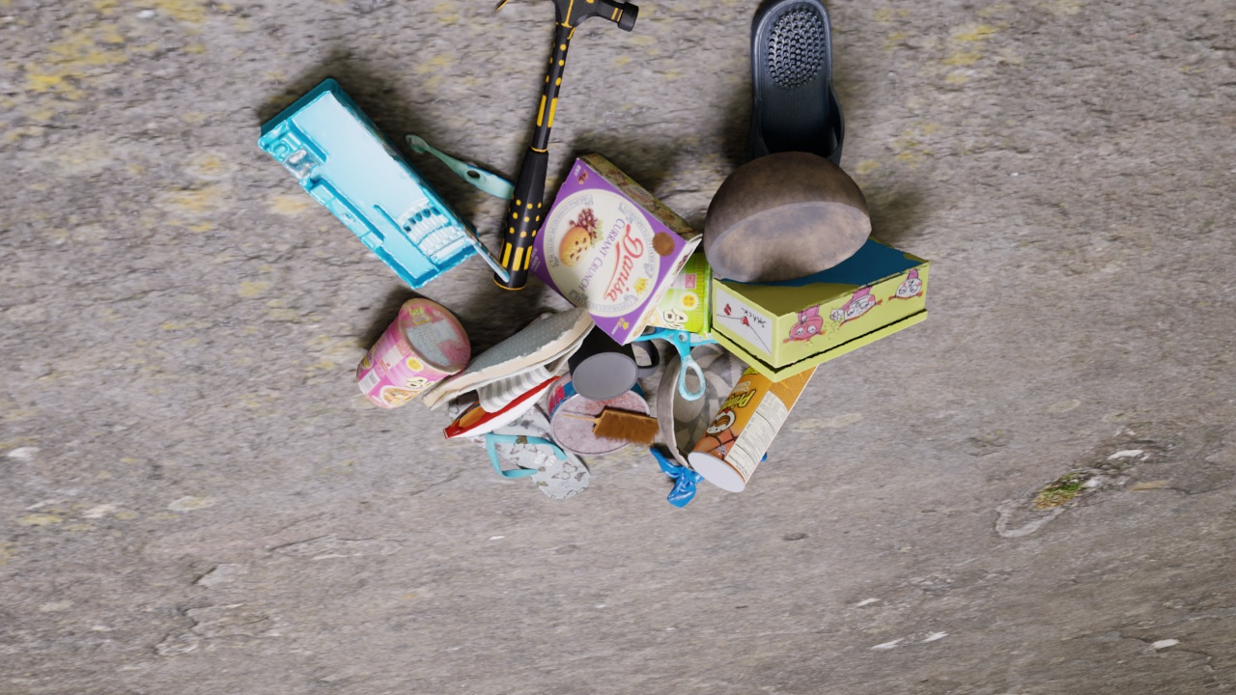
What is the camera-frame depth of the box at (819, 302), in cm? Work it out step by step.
Opposite edges: (711, 335), (928, 281)
Actual size across the view ≈ 24.7 cm
Size in pixels = √((928 − 711)² + (335 − 281)²) = 224 px
Focal length ≈ 890 px
Distance = focal length × actual size ÷ size in pixels = 890 × 24.7 ÷ 224 = 98.1 cm
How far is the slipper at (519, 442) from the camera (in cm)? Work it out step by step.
Opposite edges: (469, 396), (555, 498)
Actual size across the view ≈ 17.7 cm
Size in pixels = √((555 − 469)² + (498 − 396)²) = 133 px
Distance = focal length × actual size ÷ size in pixels = 890 × 17.7 ÷ 133 = 118.4 cm
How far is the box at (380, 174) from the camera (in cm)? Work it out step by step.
Opposite edges: (324, 79), (505, 277)
Actual size across the view ≈ 26.0 cm
Size in pixels = √((505 − 324)² + (277 − 79)²) = 268 px
Distance = focal length × actual size ÷ size in pixels = 890 × 26.0 ÷ 268 = 86.3 cm
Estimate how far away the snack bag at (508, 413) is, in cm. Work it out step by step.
Opposite edges: (446, 437), (558, 377)
Actual size across the view ≈ 15.0 cm
Size in pixels = √((558 − 446)² + (437 − 377)²) = 127 px
Distance = focal length × actual size ÷ size in pixels = 890 × 15.0 ÷ 127 = 105.1 cm
